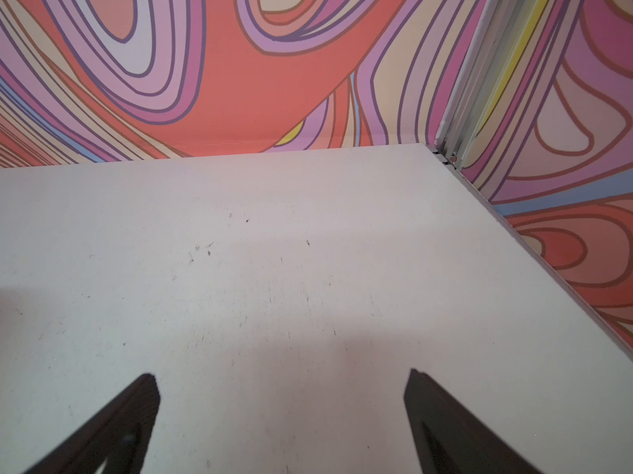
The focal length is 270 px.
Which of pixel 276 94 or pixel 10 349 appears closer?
pixel 10 349

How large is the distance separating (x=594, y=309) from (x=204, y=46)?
1.600 ft

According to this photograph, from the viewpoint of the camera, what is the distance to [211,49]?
0.337m

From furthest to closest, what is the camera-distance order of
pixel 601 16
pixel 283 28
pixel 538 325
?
pixel 283 28 → pixel 601 16 → pixel 538 325

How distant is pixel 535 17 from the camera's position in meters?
0.315

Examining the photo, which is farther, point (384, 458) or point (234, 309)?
point (234, 309)

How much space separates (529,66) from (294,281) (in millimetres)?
347

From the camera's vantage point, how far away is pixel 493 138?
36.9 centimetres

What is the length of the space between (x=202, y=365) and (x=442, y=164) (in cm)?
38.4

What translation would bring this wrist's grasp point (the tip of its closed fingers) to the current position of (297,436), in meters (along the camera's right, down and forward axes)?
(-0.002, 0.057, 0.058)

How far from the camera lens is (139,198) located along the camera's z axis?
29.0 centimetres

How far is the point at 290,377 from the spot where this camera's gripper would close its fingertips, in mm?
87

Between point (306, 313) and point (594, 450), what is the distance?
0.181 meters

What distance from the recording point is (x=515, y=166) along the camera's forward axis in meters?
0.344

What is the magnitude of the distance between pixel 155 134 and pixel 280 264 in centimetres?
30.3

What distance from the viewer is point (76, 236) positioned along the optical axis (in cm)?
24.1

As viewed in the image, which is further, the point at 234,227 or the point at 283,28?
the point at 283,28

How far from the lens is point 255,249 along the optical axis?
0.248 meters

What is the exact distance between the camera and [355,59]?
1.245 feet

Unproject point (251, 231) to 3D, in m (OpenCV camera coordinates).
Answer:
(-0.068, -0.005, 0.265)

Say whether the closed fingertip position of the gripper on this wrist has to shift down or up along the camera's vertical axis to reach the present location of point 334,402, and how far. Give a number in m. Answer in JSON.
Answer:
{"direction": "down", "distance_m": 0.046}

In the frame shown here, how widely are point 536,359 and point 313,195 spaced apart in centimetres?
23.2

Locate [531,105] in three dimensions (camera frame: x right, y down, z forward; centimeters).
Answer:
(23.6, -13.7, 32.5)

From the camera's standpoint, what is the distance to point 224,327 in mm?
191

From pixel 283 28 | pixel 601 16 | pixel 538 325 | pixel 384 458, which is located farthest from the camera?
pixel 283 28

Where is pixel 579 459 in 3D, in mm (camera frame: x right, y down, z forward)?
(146, 117, 167)

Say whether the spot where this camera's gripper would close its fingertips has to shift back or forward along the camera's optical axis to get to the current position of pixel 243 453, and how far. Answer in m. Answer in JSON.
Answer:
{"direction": "forward", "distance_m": 0.048}
